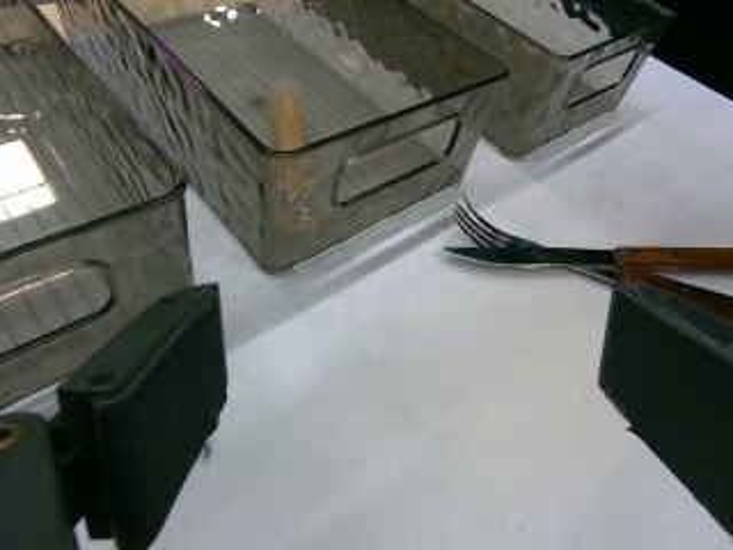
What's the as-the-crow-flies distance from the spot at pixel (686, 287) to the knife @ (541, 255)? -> About 8.5 cm.
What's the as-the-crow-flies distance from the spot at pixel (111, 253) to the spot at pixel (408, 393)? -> About 13.2 cm.
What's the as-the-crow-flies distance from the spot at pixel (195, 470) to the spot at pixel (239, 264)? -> About 10.2 cm.
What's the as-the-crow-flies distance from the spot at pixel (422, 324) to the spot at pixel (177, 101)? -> About 16.1 cm.
